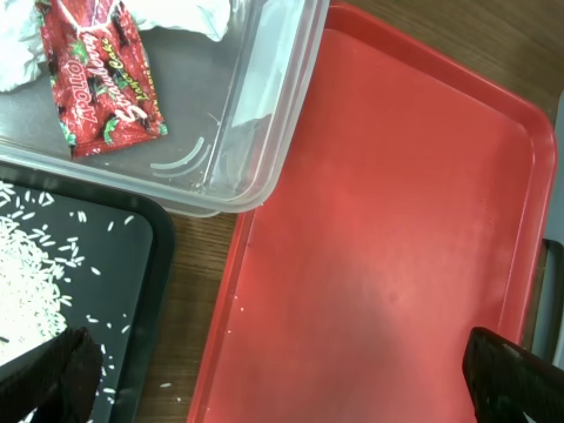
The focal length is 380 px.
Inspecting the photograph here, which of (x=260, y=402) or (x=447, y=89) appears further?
(x=447, y=89)

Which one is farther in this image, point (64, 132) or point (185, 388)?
point (185, 388)

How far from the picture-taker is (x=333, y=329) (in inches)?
11.64

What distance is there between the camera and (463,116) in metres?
0.34

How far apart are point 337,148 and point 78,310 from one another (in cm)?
20.8

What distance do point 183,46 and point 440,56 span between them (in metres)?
0.20

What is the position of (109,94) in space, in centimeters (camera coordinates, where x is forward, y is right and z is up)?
(21.8, -9.9, 6.7)

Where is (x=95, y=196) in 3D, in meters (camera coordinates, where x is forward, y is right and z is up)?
(0.227, -0.111, 0.009)

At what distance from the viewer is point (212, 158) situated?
252 millimetres

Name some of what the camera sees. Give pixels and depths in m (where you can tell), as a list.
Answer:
- clear tub (257, 140)
- red wrapper (99, 76): 0.215 m

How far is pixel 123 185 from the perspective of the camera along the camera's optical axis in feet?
0.61

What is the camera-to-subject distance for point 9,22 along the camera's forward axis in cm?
19.4

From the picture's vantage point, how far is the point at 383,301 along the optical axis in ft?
1.03

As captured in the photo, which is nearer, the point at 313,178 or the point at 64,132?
the point at 64,132

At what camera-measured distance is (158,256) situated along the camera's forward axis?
24.3cm

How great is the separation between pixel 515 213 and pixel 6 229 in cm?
41.3

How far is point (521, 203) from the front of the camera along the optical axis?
0.37 metres

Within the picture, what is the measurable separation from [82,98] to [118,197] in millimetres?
59
